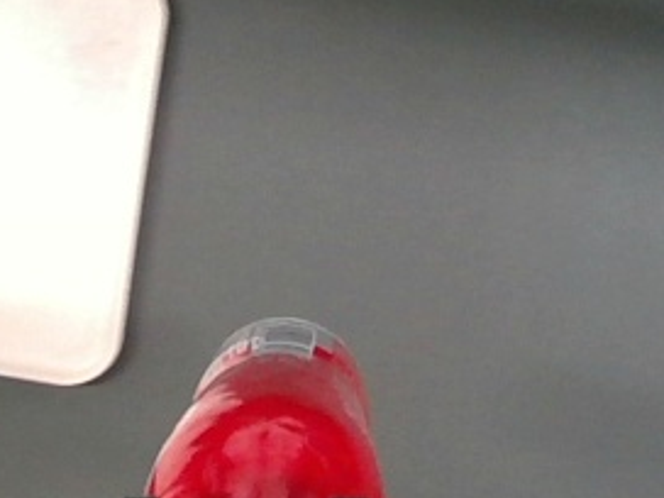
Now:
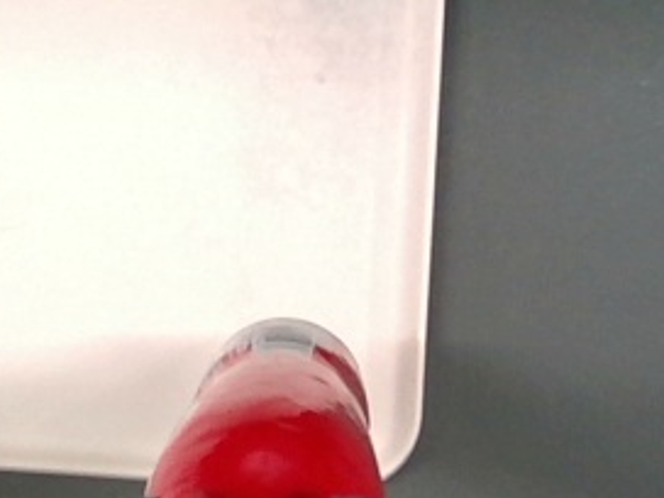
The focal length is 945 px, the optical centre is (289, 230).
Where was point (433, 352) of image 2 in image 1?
[135, 299]
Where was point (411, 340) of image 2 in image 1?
[120, 289]
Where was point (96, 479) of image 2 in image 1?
out of view
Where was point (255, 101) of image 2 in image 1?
[28, 115]
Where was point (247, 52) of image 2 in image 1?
[25, 80]
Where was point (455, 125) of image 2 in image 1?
[163, 147]
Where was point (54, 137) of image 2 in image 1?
out of view
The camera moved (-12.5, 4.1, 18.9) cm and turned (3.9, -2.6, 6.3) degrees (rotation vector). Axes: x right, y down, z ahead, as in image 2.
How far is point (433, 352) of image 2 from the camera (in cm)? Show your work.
Match in image 1: (135, 299)
Lens distortion: small
Without the rotation = (135, 299) rotated by (-3.9, 2.6, -6.3) degrees = (190, 378)
Parallax in x = 190 - 433 = -243 px
Pixels from centre = 190 - 289 = -99 px
Depth = (focal length * move right - pixels from centre * move ahead) / parallax = (945 * (-12.5) - (-99) * 18.9) / (-243) = (-11812.5 - (-1871.1)) / (-243) = -9941.4 / (-243) = 40.9 cm
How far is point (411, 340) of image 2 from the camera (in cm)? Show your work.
Match in image 1: (120, 289)
Lens distortion: small
Without the rotation = (120, 289) rotated by (-3.9, 2.6, -6.3) degrees = (174, 369)
Parallax in x = 174 - 411 = -237 px
Pixels from centre = 174 - 289 = -115 px
Depth = (focal length * move right - pixels from centre * move ahead) / parallax = (945 * (-12.5) - (-115) * 18.9) / (-237) = (-11812.5 - (-2173.5)) / (-237) = -9639 / (-237) = 40.7 cm
